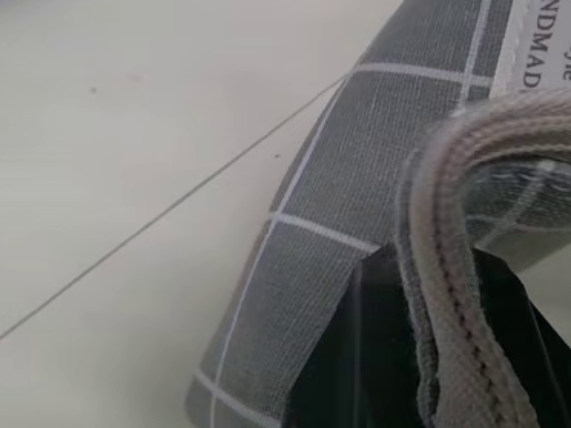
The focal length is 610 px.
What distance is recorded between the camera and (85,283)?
8.18 inches

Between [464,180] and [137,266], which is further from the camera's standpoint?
[137,266]

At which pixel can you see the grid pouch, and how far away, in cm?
[536,166], 6.9 cm

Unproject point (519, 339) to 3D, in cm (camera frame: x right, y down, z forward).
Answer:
(2.5, 1.3, 6.2)

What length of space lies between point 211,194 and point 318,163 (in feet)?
0.348

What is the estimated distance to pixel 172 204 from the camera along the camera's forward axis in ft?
0.744

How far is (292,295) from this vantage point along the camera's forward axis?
0.117 meters

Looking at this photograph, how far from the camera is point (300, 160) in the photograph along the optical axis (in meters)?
0.133

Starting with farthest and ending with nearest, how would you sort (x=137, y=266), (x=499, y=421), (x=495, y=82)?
(x=137, y=266)
(x=495, y=82)
(x=499, y=421)

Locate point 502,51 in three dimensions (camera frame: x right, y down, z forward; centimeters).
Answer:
(3.7, -2.8, 10.0)

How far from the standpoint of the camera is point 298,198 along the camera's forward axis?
0.409 feet

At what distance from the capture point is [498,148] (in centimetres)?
6.5

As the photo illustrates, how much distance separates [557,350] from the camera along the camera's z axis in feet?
0.206

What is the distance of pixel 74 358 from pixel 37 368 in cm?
1.1

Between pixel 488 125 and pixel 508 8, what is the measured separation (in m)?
0.049

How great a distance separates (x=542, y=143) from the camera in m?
0.065
